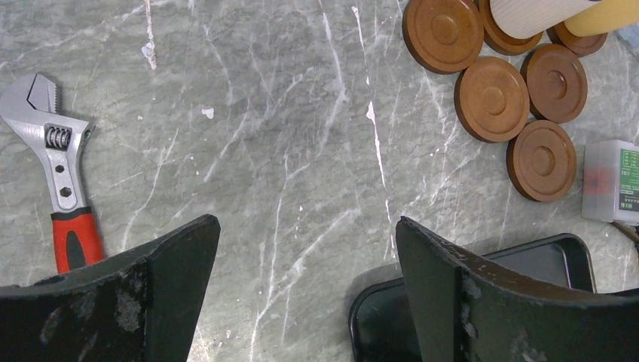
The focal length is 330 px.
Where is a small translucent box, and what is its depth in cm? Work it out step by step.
Pixel: (611, 156)
Edges: (610, 140), (610, 221)
Span in the image = 221 - 140 = 81 px
True span ≈ 10.8 cm
Distance = focal length × true span / span in the image = 330 × 10.8 / 81 = 44.0 cm
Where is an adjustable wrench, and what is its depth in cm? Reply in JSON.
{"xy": [54, 133], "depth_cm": 28.0}
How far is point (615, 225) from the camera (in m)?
0.468
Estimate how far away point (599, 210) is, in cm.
43.1
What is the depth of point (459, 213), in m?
0.402
